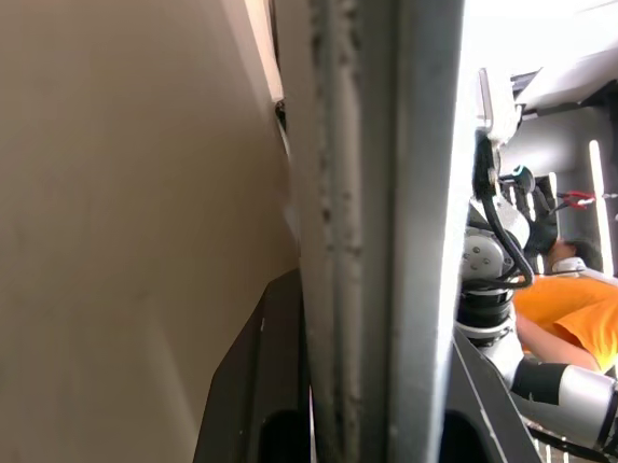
The distance from the camera to point (279, 381) is 6.4 centimeters.
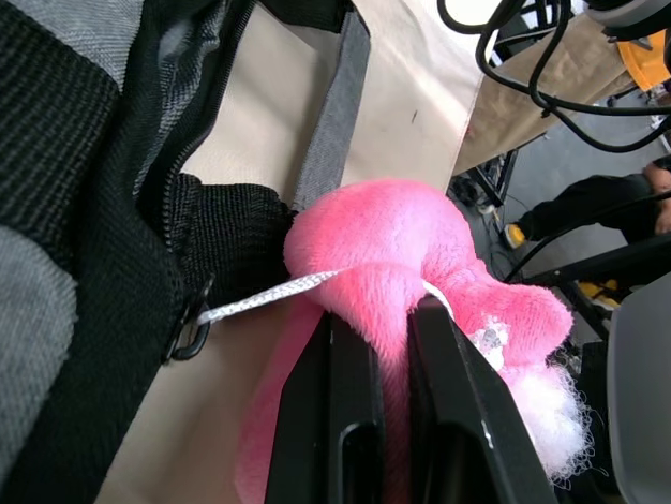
The distance from the camera to point (191, 213) is 10.3 centimeters.
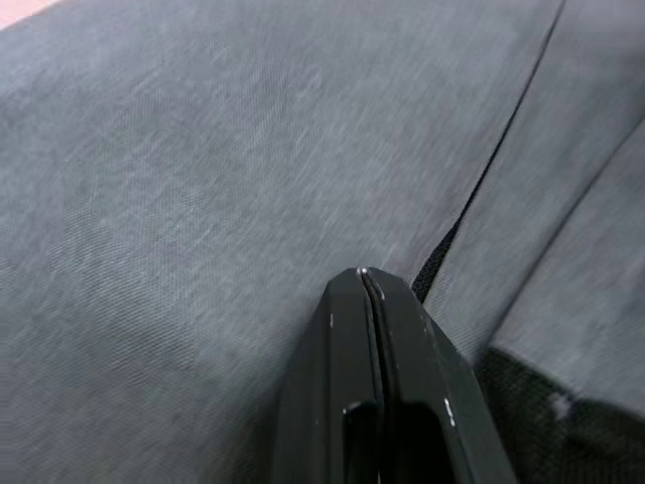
The distance from the camera to point (292, 209) is 10.3 centimeters.
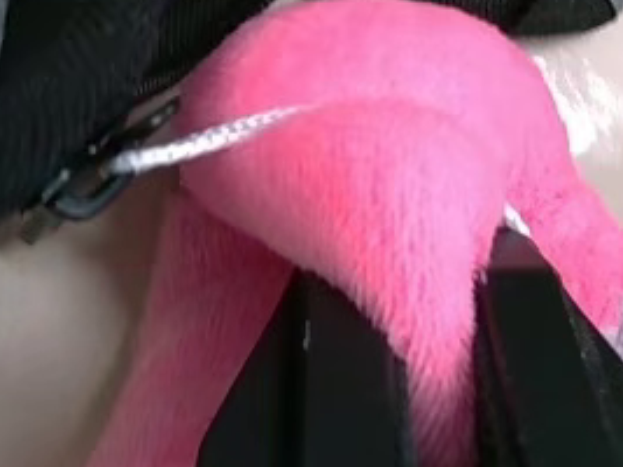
The distance from the camera to point (148, 419) is 9.5 centimeters.
